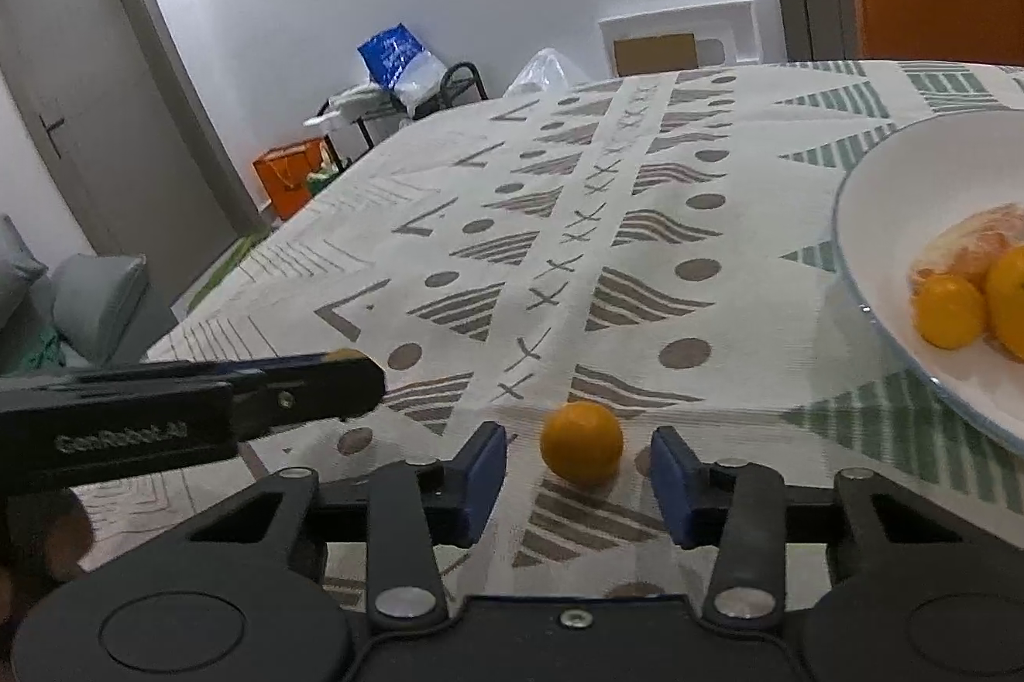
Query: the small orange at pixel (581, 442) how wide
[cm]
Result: 2.5 cm.
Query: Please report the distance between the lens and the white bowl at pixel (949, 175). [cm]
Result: 20.6 cm.
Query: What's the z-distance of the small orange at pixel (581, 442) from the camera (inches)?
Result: 6.5 in.
